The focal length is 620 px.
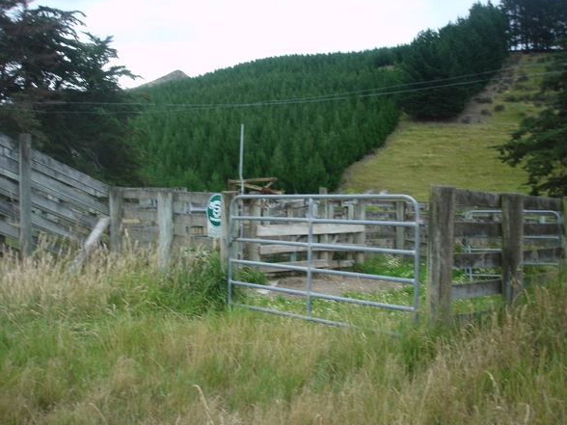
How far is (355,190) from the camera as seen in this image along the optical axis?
54227 millimetres

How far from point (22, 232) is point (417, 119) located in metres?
69.9

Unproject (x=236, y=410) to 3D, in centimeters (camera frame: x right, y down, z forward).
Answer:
(-32, 136, 425)

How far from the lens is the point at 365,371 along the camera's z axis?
449cm

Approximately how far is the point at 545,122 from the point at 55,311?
83.1 ft

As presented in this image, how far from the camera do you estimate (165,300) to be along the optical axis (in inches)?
277

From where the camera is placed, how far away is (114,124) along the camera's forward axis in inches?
1006

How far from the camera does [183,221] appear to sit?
8764 mm

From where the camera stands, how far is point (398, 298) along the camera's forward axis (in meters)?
7.94

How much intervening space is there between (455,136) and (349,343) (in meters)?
63.3

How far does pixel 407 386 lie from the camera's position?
14.0ft

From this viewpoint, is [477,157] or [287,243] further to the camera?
[477,157]

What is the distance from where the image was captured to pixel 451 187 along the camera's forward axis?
5.28 m

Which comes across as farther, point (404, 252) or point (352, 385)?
point (404, 252)

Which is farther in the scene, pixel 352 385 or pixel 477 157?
pixel 477 157

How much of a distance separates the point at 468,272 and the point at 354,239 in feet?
9.60

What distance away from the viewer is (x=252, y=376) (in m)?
4.70

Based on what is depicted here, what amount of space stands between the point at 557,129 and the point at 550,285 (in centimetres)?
2112

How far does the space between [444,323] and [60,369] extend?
3.14 metres

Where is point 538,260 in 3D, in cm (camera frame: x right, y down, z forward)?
(275, 52, 665)

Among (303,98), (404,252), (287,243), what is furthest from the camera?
(303,98)

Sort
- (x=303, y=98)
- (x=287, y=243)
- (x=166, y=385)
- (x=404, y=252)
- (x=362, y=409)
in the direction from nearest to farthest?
(x=362, y=409) → (x=166, y=385) → (x=404, y=252) → (x=287, y=243) → (x=303, y=98)

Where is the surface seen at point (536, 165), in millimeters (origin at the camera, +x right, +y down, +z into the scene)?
(10205, -1905, 24890)
